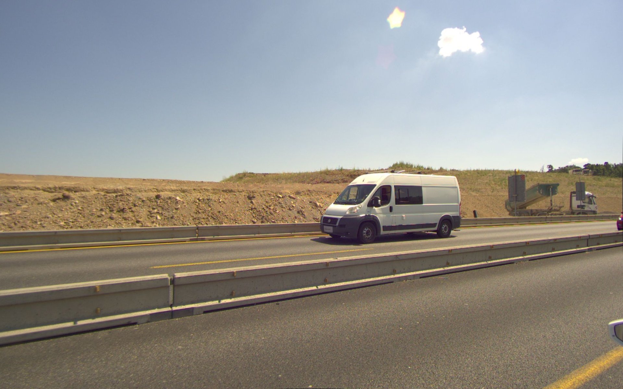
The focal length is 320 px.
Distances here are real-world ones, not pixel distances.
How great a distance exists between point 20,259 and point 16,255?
2.38 feet

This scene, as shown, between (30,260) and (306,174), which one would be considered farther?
(306,174)

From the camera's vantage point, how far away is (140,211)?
1466 centimetres

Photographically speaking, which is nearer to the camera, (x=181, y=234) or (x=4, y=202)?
(x=181, y=234)

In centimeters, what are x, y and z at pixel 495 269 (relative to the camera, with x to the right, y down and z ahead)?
(379, 147, 667)

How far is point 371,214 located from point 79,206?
42.4ft

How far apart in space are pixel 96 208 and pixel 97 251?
7.58 meters

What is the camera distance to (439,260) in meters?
6.54

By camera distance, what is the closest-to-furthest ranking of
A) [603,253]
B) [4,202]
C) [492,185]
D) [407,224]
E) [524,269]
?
[524,269] → [603,253] → [407,224] → [4,202] → [492,185]

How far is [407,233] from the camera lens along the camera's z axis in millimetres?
13064

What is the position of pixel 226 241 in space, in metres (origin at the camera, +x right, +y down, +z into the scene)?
(-2.81, 1.38, 10.27)

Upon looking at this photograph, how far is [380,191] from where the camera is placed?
42.9ft

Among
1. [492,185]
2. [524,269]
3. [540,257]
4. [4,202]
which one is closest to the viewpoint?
[524,269]

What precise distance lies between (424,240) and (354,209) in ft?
8.56

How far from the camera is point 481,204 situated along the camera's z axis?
200 ft

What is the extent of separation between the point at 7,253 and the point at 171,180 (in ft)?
104

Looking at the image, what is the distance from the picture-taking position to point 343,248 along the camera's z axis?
30.1ft

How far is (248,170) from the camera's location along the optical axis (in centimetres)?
7119

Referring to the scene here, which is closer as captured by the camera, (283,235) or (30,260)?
(30,260)

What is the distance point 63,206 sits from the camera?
46.0 ft

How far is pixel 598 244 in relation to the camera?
10.6m

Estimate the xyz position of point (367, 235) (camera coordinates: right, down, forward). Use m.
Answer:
(2.07, 1.42, 12.35)

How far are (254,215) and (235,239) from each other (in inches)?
242
